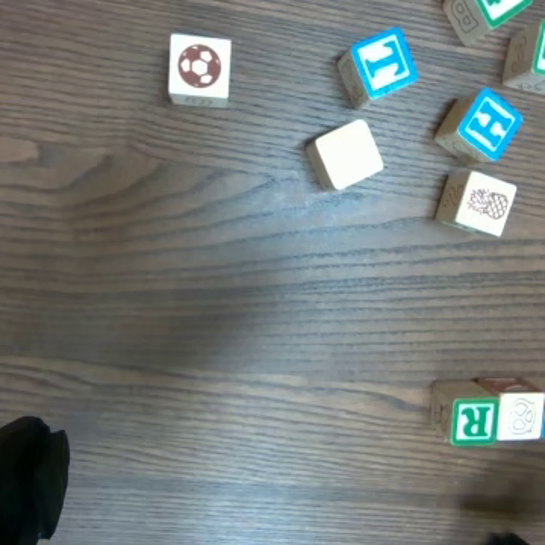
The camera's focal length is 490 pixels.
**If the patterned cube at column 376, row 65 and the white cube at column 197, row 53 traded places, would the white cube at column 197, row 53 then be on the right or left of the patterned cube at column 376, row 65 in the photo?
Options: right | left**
right

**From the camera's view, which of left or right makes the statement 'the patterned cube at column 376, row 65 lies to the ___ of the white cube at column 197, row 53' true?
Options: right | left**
right

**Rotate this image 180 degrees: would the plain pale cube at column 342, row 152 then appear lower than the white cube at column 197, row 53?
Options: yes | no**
no

